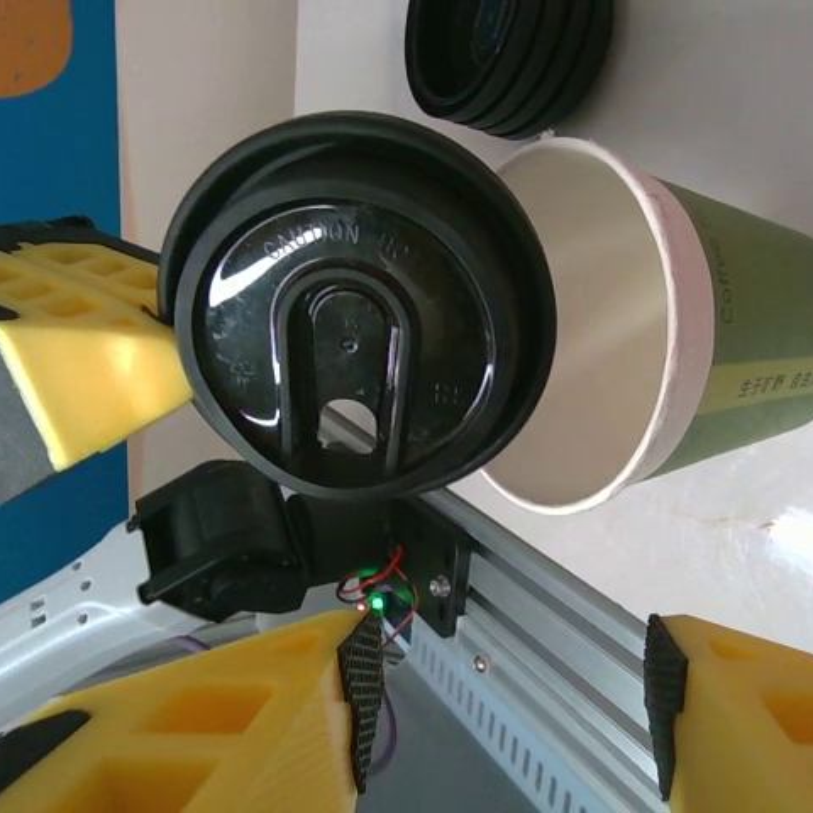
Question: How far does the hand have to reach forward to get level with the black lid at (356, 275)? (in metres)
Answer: About 0.057 metres along the axis.

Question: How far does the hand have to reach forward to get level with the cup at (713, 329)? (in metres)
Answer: About 0.057 metres along the axis.

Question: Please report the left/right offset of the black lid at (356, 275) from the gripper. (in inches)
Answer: From here, 1.2 inches to the left.

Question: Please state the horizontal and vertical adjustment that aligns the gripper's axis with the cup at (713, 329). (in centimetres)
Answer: Move 4.0 centimetres to the right and 2.6 centimetres up.

